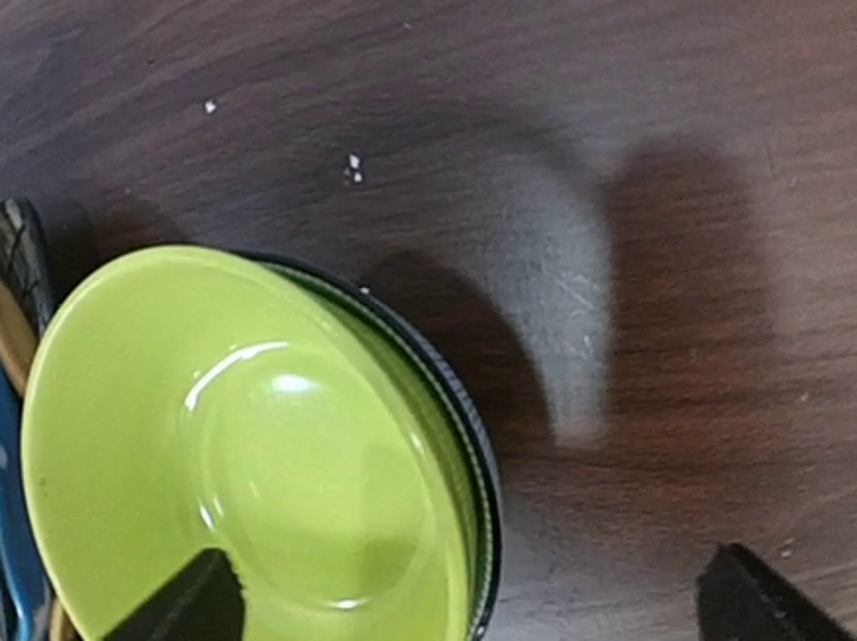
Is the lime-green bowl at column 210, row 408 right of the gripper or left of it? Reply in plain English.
In this image, the lime-green bowl at column 210, row 408 sits on the gripper's left.
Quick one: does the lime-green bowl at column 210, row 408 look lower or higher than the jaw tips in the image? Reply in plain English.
The lime-green bowl at column 210, row 408 is higher in the image.
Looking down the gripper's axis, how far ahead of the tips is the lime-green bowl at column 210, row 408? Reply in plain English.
The approach depth from the fingertips to the lime-green bowl at column 210, row 408 is about 61 millimeters.
